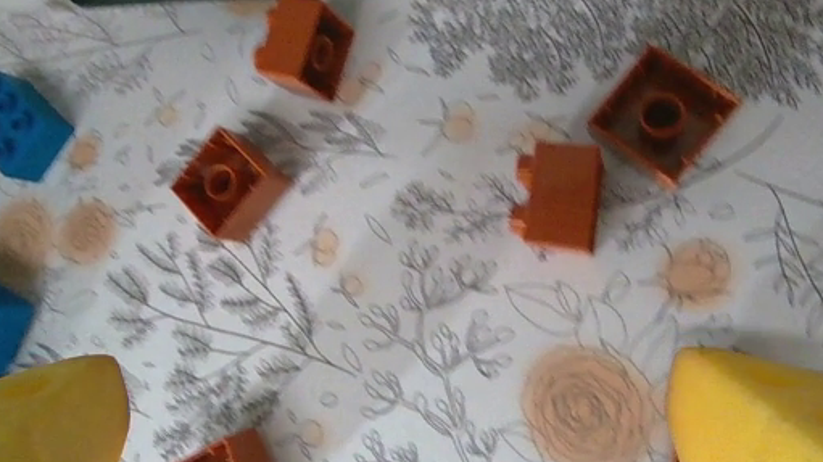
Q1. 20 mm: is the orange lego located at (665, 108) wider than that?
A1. Yep

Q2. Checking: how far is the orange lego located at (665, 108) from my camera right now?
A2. 191 mm from the camera.

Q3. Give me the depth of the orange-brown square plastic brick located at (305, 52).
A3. The depth is 227 mm.

